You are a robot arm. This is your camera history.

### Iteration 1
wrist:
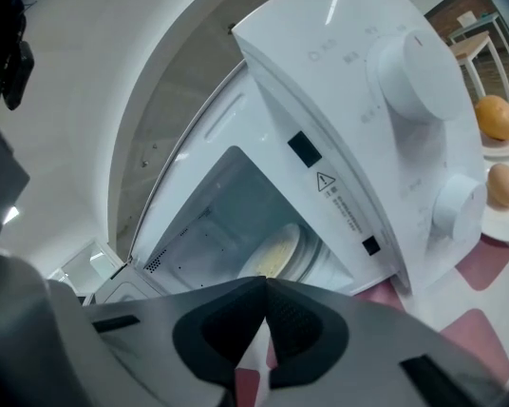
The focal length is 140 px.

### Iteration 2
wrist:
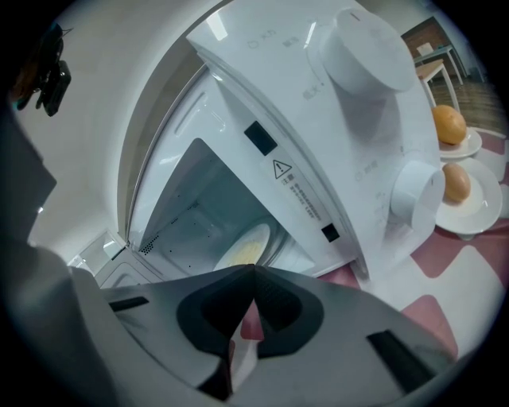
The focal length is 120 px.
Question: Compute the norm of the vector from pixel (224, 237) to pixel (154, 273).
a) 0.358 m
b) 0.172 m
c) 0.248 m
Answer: c)

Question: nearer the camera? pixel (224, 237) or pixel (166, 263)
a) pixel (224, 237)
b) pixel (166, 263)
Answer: b)

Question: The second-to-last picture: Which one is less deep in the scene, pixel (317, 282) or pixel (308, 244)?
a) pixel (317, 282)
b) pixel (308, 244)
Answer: a)

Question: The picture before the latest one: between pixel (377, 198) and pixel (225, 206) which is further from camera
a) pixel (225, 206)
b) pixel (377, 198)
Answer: a)

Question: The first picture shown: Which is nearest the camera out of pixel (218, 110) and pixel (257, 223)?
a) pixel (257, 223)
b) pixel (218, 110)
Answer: b)

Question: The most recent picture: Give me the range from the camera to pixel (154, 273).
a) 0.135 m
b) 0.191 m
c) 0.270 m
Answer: b)

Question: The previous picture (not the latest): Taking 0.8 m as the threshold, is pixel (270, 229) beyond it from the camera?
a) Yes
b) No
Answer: b)

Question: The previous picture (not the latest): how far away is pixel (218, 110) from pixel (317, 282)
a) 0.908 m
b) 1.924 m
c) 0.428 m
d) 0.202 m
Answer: d)

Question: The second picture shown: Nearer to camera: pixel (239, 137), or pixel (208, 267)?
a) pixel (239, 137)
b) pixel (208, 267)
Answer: a)

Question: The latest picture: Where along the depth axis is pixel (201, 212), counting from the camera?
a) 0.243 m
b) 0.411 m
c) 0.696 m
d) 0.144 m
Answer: b)

